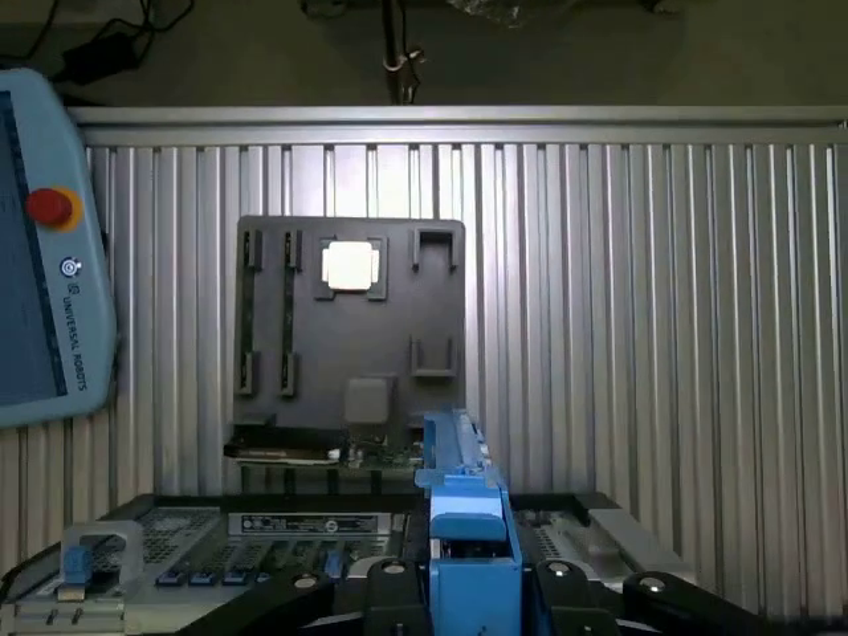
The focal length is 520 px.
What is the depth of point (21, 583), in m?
0.31
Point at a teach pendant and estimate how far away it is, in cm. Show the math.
Pixel: (41, 252)
Opposite edges: (58, 98), (58, 419)
Span in the image = 419 − 98 = 321 px
Actual span ≈ 27.2 cm
Depth = focal length × actual span / span in the image = 520 × 27.2 / 321 = 44.1 cm
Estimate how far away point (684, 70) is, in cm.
133.3
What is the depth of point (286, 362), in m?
0.45
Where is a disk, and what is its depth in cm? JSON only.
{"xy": [464, 510], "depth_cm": 10.9}
